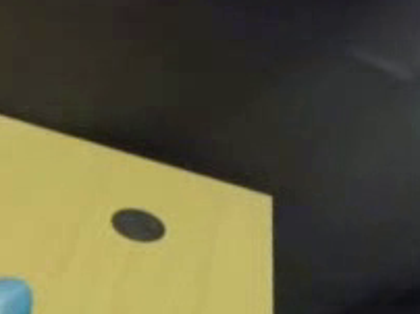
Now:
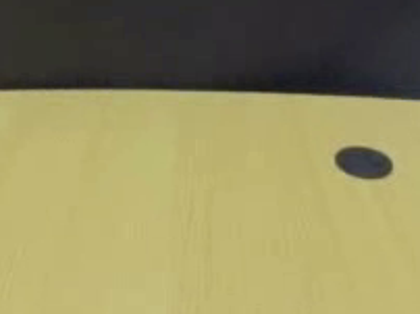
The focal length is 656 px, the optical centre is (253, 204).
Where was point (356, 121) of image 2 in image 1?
[159, 189]
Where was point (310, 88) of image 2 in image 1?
[140, 150]
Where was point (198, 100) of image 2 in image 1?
[34, 134]
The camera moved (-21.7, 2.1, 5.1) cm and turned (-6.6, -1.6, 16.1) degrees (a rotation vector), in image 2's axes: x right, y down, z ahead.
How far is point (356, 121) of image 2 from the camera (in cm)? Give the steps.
Match in image 1: (159, 189)
Lens distortion: too large to triangulate
Depth by eye ≈ 71.6 cm
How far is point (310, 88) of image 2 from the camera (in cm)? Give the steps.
Match in image 1: (140, 150)
Lens distortion: too large to triangulate
Depth by eye ≈ 75.5 cm
